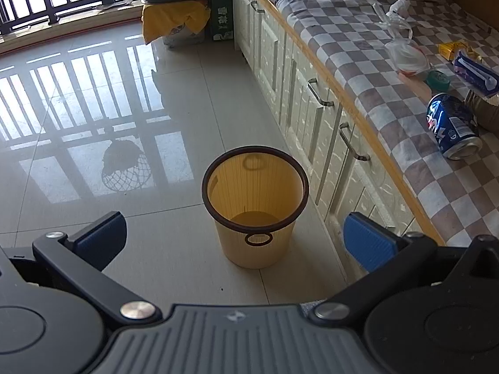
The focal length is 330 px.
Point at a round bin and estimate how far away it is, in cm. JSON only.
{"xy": [254, 189], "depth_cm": 91.7}
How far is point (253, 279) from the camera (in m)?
0.836
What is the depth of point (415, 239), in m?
0.090
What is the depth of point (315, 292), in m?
0.793
